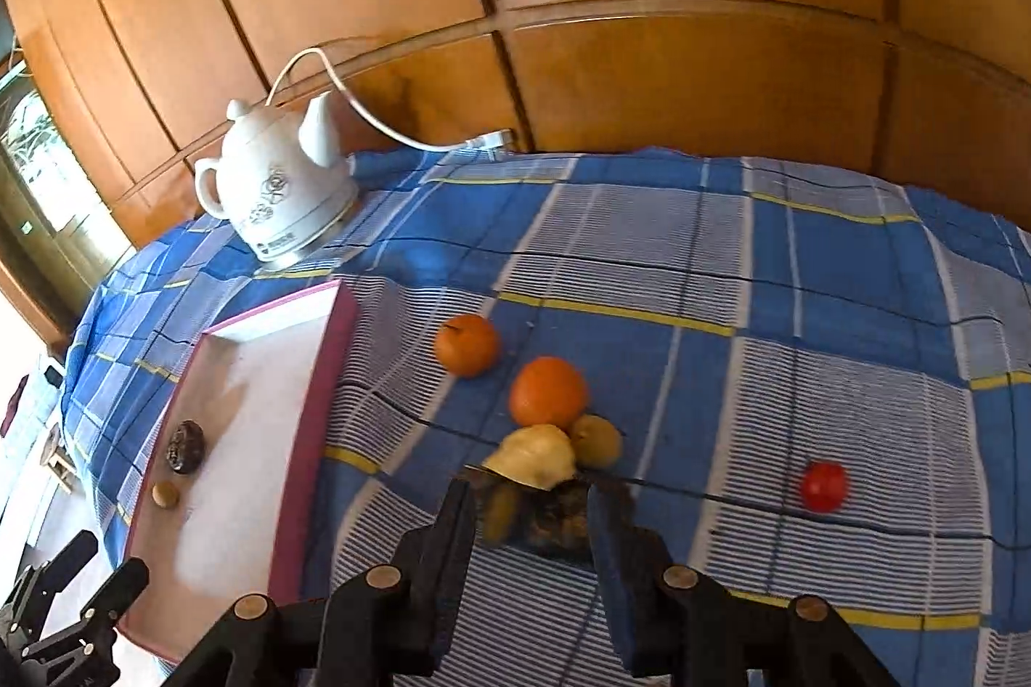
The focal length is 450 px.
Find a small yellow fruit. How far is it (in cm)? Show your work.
Pixel: (595, 437)
Edge pixels: (588, 413), (605, 468)
Span in the image = √((605 - 588)² + (468 - 413)²) = 58 px
Actual span ≈ 2.9 cm
Depth = focal length · actual span / span in the image = 450 · 2.9 / 58 = 22.5 cm
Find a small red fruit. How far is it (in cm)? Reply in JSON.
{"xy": [824, 480], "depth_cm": 17.2}
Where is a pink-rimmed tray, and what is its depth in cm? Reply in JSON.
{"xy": [259, 378], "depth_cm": 32.9}
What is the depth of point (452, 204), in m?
0.410
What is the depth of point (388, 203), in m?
0.464
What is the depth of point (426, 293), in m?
0.340
